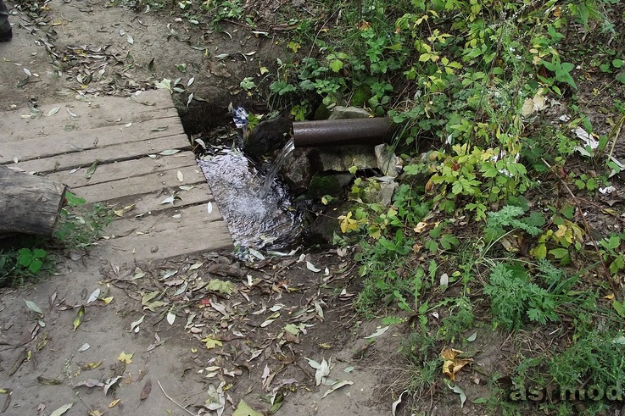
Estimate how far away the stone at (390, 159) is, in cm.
461.5
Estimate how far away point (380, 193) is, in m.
4.445
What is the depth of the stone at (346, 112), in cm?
496.9
